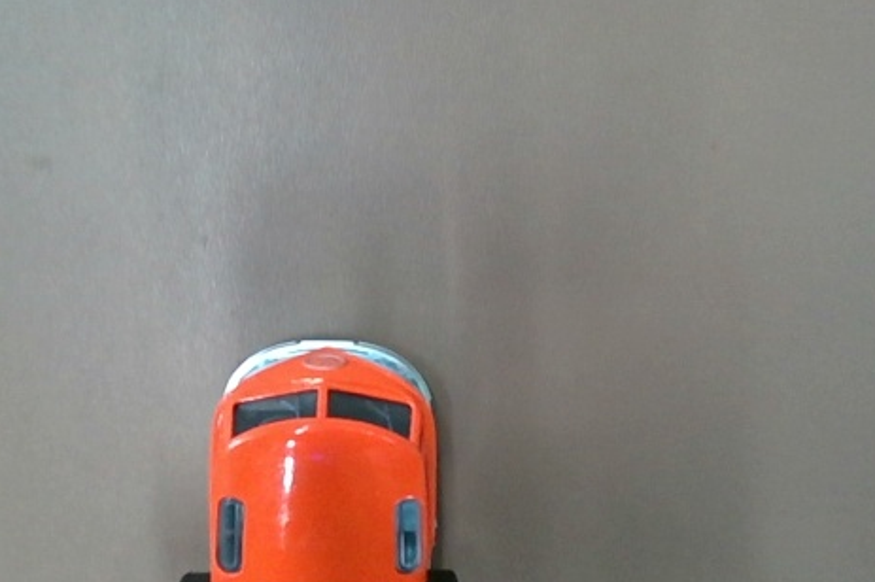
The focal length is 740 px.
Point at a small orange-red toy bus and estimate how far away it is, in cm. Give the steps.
Pixel: (325, 429)
Edge pixels: (212, 559), (429, 559)
Size in pixels = 429 - 212 = 217 px
True size ~ 4.3 cm
Distance from the camera = focal length * true size / size in pixels = 740 * 4.3 / 217 = 14.7 cm
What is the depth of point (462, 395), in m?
0.178
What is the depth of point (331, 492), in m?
0.138
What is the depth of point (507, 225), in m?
0.174
